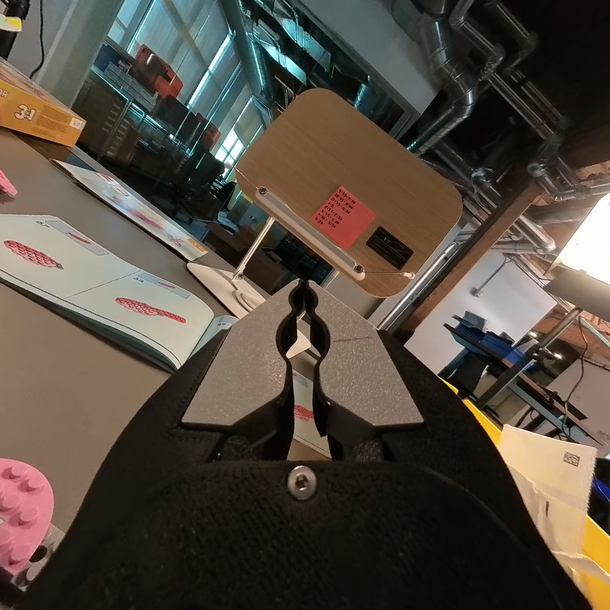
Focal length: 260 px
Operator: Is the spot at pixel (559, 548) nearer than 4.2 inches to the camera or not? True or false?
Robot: false
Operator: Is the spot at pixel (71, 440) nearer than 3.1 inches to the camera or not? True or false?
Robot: false
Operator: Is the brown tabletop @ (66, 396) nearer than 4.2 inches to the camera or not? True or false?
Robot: false
